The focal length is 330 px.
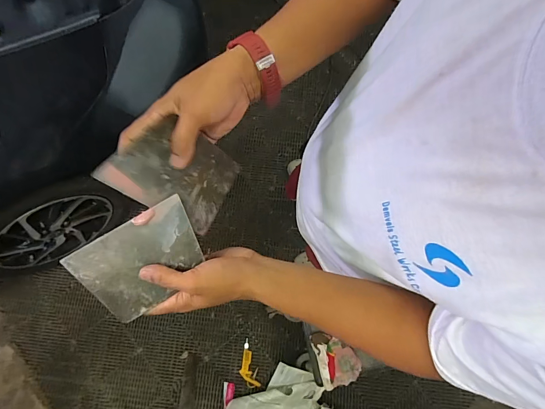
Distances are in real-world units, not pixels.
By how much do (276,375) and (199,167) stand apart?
112.5 cm

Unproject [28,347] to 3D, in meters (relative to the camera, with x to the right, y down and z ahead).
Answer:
(-1.033, 0.604, 1.409)

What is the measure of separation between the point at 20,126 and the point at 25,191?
0.658ft

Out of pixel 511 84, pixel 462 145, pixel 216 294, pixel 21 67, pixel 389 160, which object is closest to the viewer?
pixel 511 84

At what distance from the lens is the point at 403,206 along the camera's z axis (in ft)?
0.95

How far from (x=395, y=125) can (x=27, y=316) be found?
171.2 centimetres

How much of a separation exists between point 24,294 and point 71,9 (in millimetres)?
1230

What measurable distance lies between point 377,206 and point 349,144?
0.265 feet

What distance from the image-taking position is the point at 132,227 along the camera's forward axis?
0.38 m

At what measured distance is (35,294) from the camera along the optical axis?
4.681ft

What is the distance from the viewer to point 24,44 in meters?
0.69

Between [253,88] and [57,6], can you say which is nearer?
[253,88]

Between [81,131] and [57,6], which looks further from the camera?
[81,131]

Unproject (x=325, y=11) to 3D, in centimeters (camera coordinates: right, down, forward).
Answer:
(5.9, -21.2, 36.6)

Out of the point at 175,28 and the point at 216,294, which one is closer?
the point at 216,294

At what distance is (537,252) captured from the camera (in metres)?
0.20

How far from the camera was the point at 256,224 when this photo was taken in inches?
59.72

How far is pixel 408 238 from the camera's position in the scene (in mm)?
291

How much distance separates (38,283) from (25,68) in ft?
3.05

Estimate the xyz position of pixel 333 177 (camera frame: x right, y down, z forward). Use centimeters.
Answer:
(7.4, -3.3, 40.1)

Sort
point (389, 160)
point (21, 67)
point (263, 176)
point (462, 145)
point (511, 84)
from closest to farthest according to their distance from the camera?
point (511, 84), point (462, 145), point (389, 160), point (21, 67), point (263, 176)

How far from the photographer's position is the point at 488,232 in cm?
22.3

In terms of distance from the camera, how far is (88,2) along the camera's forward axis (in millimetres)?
754
